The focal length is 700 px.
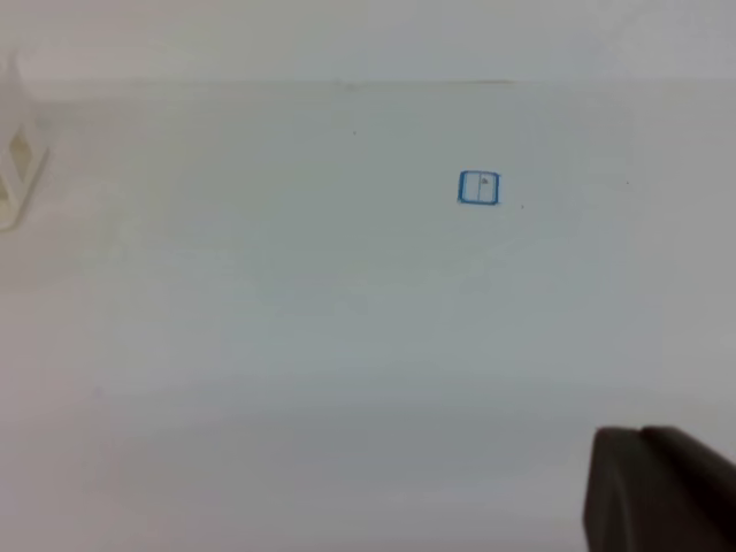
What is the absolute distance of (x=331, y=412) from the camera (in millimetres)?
292

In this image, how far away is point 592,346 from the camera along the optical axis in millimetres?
325

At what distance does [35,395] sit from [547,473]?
0.694 feet

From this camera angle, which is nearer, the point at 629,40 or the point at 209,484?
the point at 209,484

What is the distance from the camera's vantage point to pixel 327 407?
294mm

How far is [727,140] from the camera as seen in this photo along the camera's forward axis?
0.455 meters

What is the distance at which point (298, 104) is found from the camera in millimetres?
478

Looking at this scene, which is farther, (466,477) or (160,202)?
(160,202)

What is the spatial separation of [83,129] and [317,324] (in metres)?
0.227

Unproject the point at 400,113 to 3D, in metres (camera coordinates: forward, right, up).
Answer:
(0.473, 0.031, 0.124)

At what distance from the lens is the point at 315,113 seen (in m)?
0.470

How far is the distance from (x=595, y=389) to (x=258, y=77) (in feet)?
1.062

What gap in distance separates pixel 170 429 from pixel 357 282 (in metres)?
0.118

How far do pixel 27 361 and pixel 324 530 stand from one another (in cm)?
15.2

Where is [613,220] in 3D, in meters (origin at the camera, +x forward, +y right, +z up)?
(0.395, 0.145, 0.043)

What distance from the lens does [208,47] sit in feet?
1.580

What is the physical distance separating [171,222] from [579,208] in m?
0.228

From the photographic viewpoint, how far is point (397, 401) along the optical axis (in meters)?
0.298

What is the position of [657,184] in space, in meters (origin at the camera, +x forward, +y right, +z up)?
(0.420, 0.180, 0.067)

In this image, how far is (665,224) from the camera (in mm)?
392

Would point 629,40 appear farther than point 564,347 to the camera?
Yes
